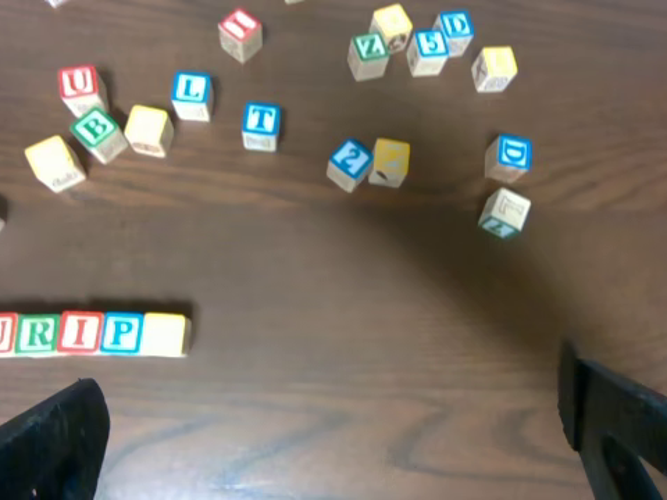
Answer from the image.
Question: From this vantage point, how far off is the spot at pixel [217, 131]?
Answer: Around 420 millimeters.

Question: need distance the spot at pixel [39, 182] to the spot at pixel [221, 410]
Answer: Around 253 millimeters.

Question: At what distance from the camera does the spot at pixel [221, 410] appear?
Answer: Around 358 millimeters.

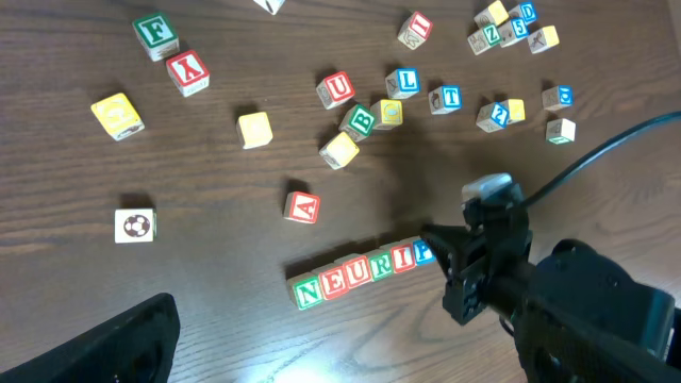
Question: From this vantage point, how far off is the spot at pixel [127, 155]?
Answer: Around 344 millimeters.

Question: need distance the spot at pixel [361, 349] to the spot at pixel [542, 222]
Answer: Around 357 millimeters.

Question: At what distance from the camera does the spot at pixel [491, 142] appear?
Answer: Around 526 millimeters.

